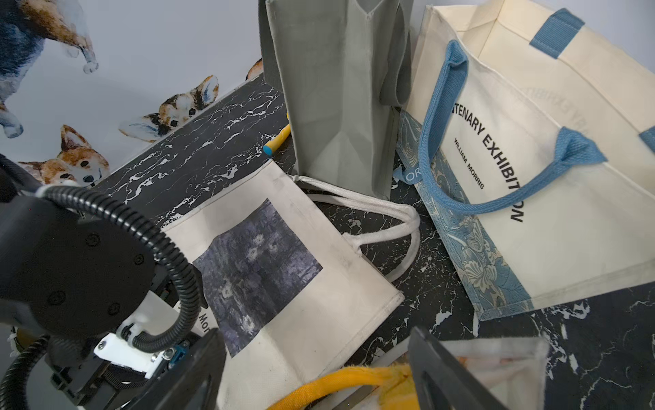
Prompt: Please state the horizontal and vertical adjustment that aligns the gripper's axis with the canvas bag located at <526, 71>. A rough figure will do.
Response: right: 27 cm, up: 10 cm

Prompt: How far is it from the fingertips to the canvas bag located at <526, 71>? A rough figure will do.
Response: approximately 40 cm

